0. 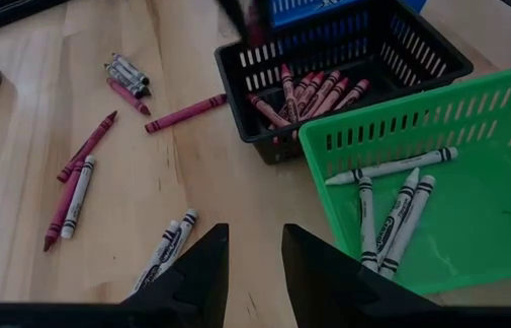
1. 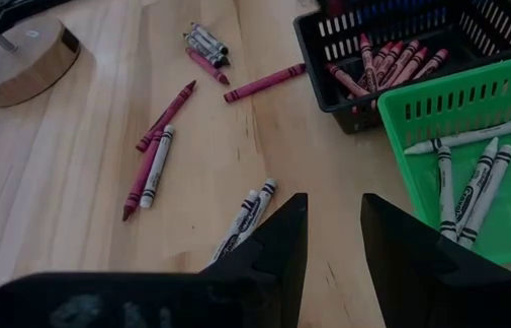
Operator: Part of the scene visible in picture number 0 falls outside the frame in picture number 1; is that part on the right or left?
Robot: Right
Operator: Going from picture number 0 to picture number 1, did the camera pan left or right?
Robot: Left
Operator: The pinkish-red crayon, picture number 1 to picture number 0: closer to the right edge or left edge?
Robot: Left edge
